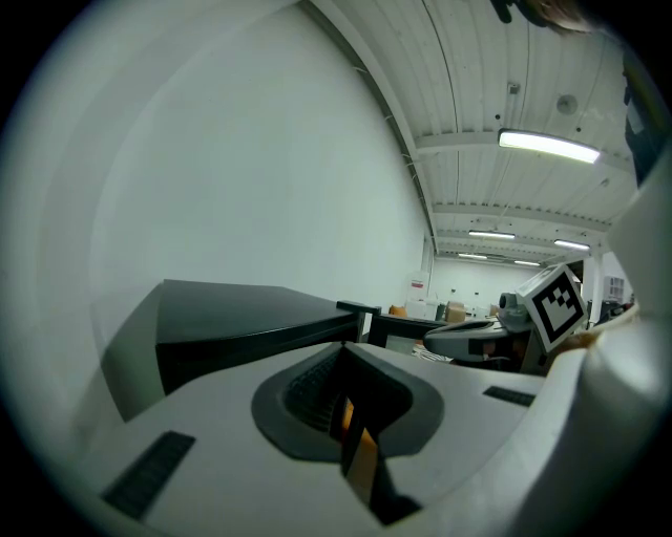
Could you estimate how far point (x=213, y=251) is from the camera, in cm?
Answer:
Approximately 37.6 cm.
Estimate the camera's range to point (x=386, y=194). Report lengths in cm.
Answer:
Roughly 135.3 cm from the viewpoint.
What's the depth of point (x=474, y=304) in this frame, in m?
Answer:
It's 4.239 m away.
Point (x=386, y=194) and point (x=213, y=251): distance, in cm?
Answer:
Estimated: 140.3 cm.
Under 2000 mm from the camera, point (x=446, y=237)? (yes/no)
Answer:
No.
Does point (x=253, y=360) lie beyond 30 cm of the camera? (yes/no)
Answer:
No.
